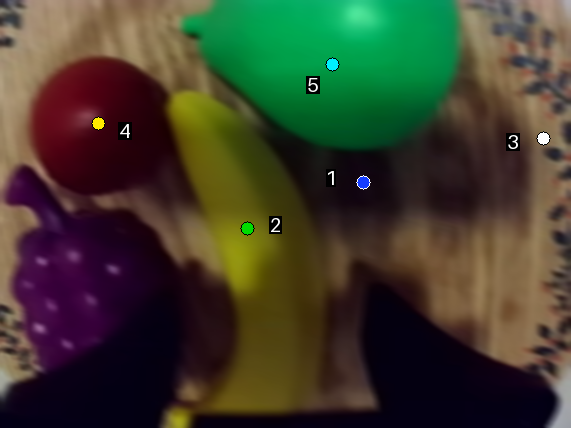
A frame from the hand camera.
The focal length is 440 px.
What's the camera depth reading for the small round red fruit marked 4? 13.1 centimetres.
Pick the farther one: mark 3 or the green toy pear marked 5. Mark 3.
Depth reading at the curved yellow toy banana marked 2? 14.2 centimetres.
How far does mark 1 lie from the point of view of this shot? 17.3 centimetres.
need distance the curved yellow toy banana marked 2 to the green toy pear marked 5 6.0 centimetres.
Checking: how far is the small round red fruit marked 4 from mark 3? 16.5 centimetres.
